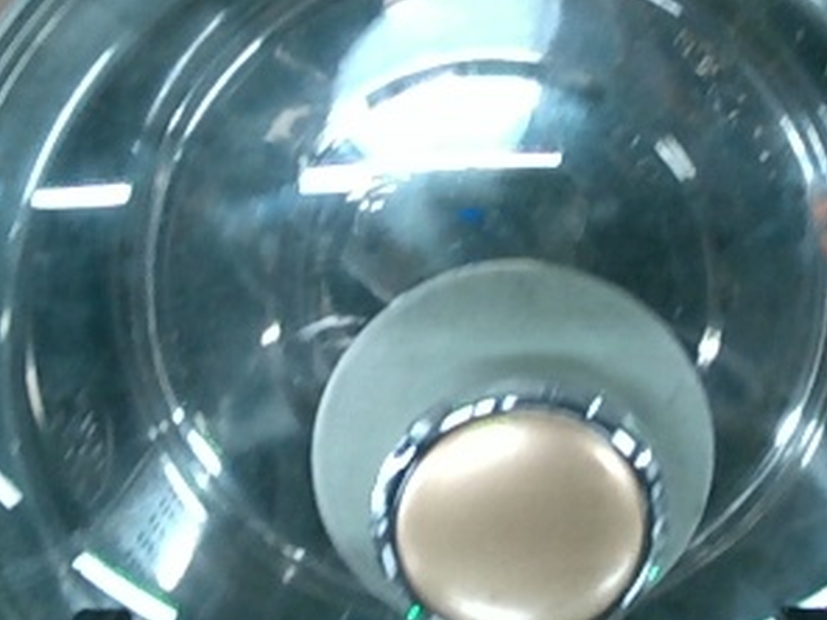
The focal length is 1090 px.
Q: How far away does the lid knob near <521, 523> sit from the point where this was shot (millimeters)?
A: Depth: 164mm.
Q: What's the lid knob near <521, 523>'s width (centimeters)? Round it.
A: 4cm, roughly.
